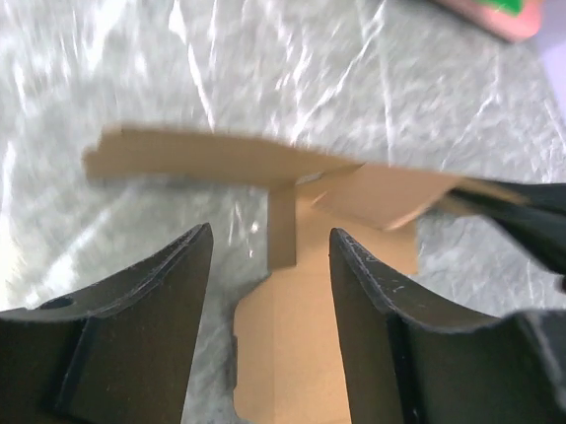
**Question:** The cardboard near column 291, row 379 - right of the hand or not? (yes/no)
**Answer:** Yes.

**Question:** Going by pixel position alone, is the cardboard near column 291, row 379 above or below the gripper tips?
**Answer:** Below.

